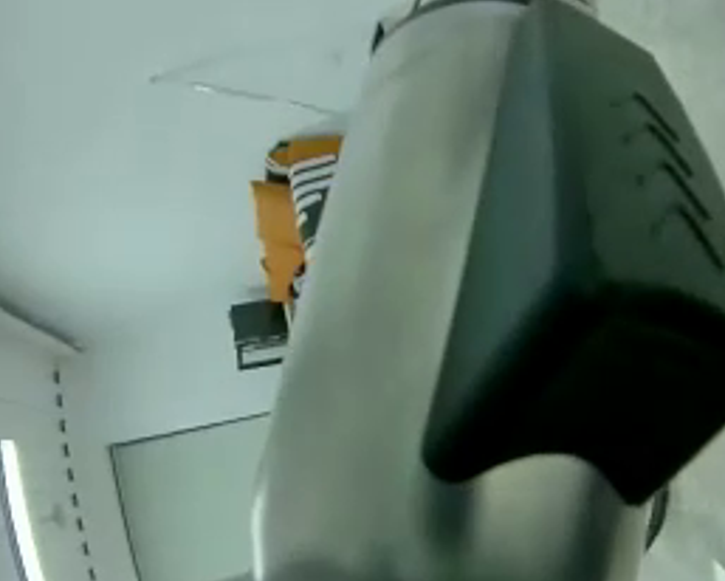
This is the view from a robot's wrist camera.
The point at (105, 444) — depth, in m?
The point at (105, 444) sits about 3.679 metres away.

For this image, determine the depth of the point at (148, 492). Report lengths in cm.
Depth: 370.5 centimetres.

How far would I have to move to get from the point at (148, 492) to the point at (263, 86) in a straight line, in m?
That's roughly 3.833 metres.

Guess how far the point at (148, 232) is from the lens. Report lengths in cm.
About 257.4 centimetres.

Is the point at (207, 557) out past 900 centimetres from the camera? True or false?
false

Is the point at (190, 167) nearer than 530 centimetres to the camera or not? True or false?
true

